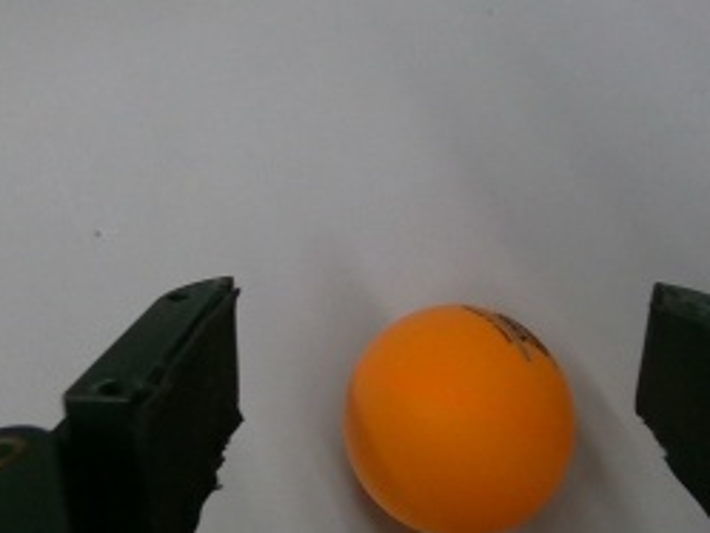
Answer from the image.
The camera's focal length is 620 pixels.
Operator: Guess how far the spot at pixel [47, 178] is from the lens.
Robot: 0.160 m
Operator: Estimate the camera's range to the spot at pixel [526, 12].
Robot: 0.166 m
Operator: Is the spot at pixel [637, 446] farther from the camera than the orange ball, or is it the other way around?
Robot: the spot at pixel [637, 446]
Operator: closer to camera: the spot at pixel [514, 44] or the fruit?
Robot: No fruit in view, so I can't say.
